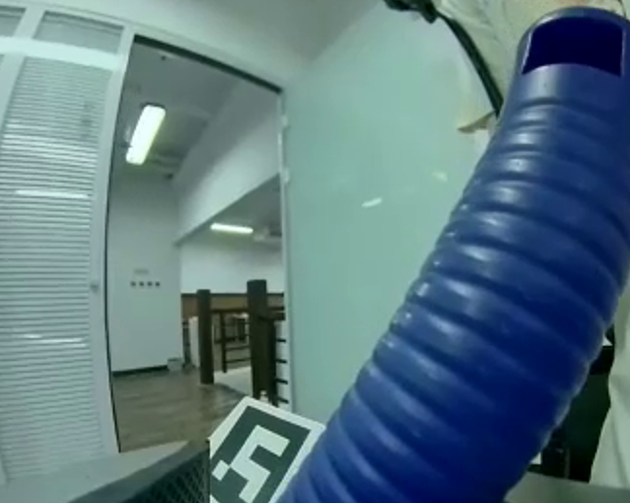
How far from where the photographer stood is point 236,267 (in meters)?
5.340

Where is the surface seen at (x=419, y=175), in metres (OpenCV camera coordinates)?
(0.389, -0.289, 1.084)

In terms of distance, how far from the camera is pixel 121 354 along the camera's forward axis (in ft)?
13.160

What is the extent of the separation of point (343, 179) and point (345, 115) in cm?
31.5

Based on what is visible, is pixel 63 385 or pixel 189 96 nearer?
pixel 63 385

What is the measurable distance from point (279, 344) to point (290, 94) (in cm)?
205.3

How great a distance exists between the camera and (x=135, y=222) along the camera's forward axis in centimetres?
454.6

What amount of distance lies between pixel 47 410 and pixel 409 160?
165.2 cm

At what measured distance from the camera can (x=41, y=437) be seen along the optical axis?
26.03 inches

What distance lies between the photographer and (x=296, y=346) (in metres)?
1.540

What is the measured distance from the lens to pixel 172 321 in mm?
4725

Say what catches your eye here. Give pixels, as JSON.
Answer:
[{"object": "ribbed blue grip", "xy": [473, 344]}]

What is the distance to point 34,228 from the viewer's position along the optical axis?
80.3cm

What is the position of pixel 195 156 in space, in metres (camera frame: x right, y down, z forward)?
(-1.812, -1.515, 4.277)

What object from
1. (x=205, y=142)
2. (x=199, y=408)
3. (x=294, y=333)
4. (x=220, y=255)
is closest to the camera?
(x=294, y=333)

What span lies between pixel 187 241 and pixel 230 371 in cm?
239.5

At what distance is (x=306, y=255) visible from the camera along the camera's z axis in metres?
1.520

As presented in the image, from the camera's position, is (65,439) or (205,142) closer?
(65,439)
